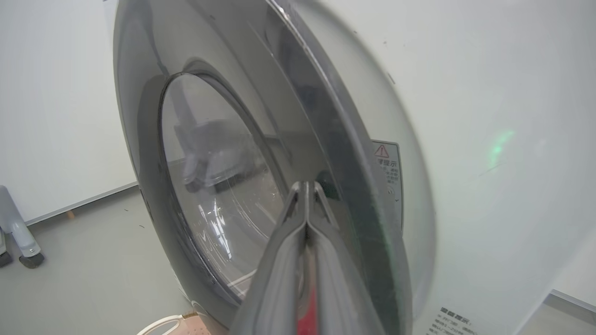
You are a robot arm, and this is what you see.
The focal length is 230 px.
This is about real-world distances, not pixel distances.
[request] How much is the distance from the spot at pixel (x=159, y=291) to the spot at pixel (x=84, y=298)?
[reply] 20.6 cm
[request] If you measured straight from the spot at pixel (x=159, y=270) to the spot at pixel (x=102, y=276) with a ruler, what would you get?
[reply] Somewhere around 17.1 cm.
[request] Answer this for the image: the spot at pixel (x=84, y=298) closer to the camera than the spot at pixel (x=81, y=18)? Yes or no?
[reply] yes
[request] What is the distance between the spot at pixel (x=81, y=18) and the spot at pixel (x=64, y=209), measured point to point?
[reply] Estimated: 73.2 cm.
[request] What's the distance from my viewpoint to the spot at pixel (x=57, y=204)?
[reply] Depth: 87.8 cm.
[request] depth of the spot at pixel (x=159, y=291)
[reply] Its depth is about 65.7 cm.
